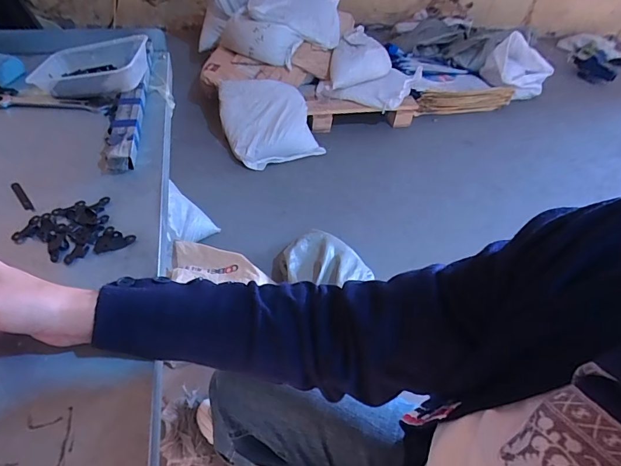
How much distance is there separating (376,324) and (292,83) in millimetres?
1984

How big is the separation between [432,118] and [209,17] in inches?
56.36

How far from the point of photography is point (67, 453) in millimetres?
274

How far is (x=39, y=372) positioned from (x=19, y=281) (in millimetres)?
80

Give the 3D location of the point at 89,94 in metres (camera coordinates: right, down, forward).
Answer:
(-0.322, -0.201, 0.569)

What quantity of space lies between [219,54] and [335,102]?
2.135ft

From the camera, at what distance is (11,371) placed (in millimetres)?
307

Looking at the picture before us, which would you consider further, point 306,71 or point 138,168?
point 306,71

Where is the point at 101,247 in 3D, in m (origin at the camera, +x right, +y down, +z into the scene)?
(-0.212, 0.015, 0.396)

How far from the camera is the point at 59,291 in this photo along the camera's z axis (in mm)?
296

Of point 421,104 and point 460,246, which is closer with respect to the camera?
point 460,246

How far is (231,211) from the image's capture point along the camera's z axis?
5.384ft

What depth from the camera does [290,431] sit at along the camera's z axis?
504 millimetres

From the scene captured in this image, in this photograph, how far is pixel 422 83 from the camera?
2.623m

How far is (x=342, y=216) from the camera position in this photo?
5.921 ft

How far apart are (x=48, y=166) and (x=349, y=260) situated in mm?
1071

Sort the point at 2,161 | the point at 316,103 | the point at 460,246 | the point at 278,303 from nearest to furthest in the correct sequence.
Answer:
the point at 278,303, the point at 2,161, the point at 460,246, the point at 316,103

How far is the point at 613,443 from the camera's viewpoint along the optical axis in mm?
150

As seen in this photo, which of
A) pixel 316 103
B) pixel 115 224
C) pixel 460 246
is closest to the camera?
pixel 115 224

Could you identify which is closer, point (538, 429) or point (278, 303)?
point (538, 429)

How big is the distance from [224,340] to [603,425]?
0.796ft

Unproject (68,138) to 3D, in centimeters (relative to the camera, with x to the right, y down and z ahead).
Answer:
(-32.2, -12.6, 51.9)

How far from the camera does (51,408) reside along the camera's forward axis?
293 millimetres
